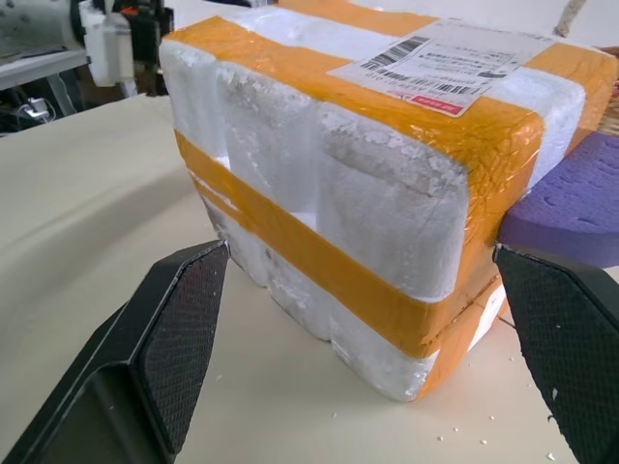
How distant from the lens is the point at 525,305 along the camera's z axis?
0.290 ft

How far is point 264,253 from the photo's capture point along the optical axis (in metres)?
0.283

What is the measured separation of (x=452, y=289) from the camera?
14.8cm

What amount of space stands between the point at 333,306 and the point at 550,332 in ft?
0.550

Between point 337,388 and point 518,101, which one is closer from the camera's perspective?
point 518,101

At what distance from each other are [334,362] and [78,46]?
33.8 centimetres

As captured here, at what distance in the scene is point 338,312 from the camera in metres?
0.239

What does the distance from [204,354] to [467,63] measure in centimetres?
14.9

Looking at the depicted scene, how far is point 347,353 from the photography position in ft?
0.874

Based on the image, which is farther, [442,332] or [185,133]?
[185,133]

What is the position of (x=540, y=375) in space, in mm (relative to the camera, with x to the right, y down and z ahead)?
(50, 31, 81)

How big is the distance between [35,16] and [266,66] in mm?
268

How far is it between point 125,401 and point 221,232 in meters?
0.279

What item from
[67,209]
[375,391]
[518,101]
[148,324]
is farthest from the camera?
[67,209]

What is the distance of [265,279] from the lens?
32.0cm

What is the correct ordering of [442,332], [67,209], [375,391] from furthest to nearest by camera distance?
[67,209] → [375,391] → [442,332]

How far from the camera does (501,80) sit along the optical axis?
140 mm

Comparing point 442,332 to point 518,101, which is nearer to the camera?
point 518,101

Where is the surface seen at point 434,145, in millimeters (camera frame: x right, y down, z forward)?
(37, -25, 111)

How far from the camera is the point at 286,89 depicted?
6.18 inches

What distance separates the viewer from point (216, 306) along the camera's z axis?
9.3 cm

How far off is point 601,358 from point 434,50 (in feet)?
0.483

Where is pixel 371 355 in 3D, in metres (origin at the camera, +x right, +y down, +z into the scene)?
(0.040, 0.076, 0.235)
